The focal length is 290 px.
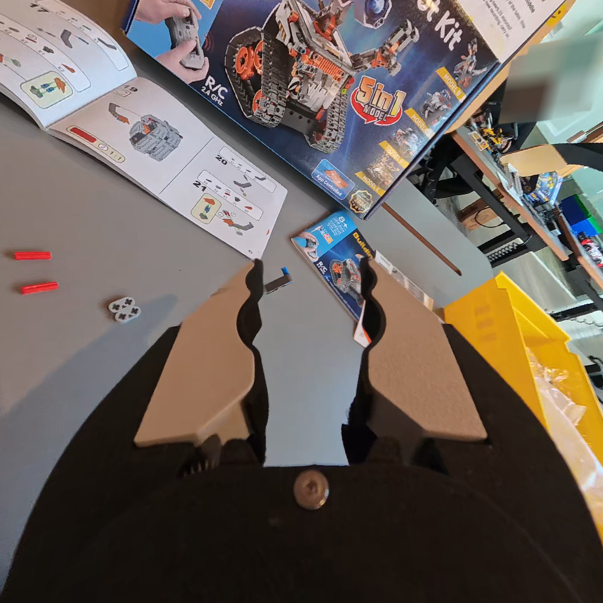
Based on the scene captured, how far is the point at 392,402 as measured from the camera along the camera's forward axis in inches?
2.71

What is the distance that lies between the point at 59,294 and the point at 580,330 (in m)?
5.571

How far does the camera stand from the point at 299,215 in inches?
13.94

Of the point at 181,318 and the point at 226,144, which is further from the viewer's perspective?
the point at 226,144

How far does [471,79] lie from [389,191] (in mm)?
143

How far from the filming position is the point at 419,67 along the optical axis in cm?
29.2

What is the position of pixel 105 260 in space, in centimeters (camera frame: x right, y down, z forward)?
(-13.7, -2.9, 21.1)

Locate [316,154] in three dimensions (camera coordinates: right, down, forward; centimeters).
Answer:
(1.8, -17.7, 33.9)

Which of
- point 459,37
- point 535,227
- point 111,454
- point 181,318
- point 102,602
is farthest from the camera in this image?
point 535,227

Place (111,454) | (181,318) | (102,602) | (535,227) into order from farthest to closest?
(535,227) > (181,318) > (111,454) > (102,602)

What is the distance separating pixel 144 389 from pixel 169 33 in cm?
35.2

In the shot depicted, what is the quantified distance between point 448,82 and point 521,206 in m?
1.715

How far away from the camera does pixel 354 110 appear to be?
0.312 m

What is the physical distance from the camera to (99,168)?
23.4 centimetres

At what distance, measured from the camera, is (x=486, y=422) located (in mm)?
64

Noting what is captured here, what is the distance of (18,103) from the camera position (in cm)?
20.6

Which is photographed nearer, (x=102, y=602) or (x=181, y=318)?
(x=102, y=602)

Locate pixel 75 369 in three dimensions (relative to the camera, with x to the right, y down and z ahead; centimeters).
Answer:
(-13.2, 3.9, 18.0)

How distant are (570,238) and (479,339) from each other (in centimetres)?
224.0

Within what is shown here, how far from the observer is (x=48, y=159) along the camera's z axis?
215 mm

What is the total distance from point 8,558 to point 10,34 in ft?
1.072

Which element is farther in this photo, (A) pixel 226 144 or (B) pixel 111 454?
(A) pixel 226 144

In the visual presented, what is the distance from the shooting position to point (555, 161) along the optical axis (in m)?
1.471
